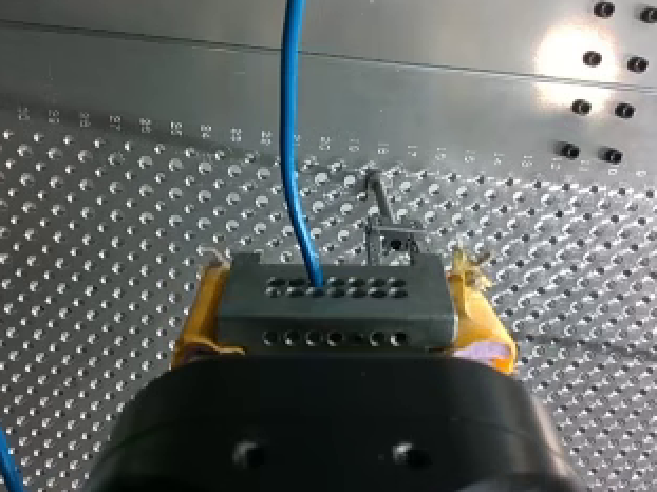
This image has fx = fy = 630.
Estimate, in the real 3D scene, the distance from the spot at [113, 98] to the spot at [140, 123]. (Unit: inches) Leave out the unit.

0.9

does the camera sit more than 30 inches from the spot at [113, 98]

no

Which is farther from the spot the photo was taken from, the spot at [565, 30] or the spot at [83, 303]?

spot at [83, 303]

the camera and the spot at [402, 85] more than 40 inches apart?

no

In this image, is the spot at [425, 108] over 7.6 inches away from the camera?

yes

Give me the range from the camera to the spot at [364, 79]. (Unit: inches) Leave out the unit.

16.3

